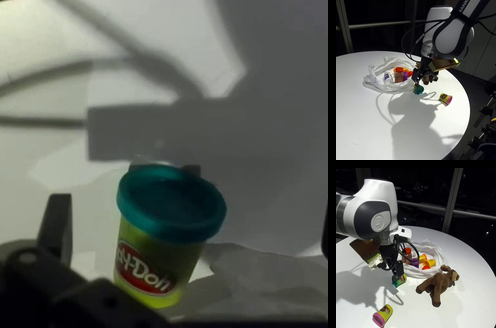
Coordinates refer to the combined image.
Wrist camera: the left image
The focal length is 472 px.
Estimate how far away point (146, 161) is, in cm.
24.2
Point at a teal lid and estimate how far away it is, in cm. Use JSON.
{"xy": [169, 204], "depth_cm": 22.1}
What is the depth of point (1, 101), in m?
0.232
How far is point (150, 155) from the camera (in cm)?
24.1
